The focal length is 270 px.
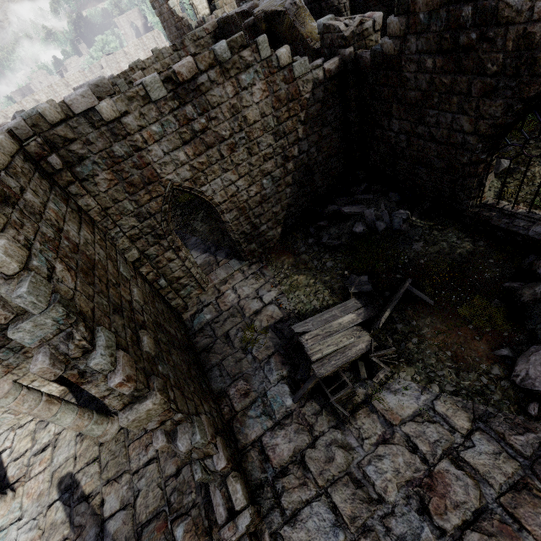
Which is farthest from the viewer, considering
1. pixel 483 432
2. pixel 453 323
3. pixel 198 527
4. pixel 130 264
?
pixel 130 264

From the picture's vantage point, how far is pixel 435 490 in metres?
5.01

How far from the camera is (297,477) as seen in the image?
5.86 meters

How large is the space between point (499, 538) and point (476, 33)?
30.0ft

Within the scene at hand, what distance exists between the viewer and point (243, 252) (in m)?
10.6

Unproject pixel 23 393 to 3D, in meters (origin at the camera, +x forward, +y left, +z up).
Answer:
(6.19, 5.66, -2.81)

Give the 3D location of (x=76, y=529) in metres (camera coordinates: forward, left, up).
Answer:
(6.67, 4.78, -6.39)

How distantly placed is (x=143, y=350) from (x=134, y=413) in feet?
4.12

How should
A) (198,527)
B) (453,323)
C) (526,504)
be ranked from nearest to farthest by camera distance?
(526,504) < (198,527) < (453,323)

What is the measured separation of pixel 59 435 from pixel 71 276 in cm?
745

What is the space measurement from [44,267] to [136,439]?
6.01 meters

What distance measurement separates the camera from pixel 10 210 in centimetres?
429

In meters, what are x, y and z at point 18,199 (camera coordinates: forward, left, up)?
(4.62, 4.31, 1.21)

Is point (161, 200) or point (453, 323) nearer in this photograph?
point (453, 323)

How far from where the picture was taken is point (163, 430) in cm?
520

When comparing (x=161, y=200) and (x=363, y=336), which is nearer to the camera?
(x=363, y=336)

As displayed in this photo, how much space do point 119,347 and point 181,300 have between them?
5.23 meters

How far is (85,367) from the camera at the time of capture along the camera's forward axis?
4168 mm

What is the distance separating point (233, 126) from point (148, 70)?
9.74 meters

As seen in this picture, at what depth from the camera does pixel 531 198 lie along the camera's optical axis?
26.3ft

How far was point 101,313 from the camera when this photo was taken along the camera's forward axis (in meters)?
4.91

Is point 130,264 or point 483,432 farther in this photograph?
point 130,264

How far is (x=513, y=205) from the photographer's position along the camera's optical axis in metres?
7.06
